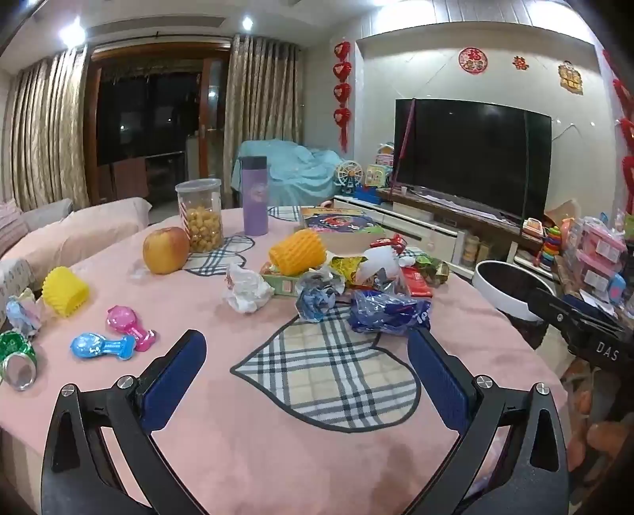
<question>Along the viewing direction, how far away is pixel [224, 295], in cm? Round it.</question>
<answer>Pixel [224, 295] sits about 34 cm away.</answer>
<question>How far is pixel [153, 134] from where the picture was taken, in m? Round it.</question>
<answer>Around 2.56 m.</answer>
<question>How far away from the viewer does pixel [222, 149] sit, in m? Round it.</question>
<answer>2.47 m.</answer>
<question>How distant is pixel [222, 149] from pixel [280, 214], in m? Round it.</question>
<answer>2.22 m</answer>
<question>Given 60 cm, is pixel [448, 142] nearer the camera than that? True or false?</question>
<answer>false</answer>
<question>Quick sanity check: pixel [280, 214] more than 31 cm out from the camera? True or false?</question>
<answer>true</answer>
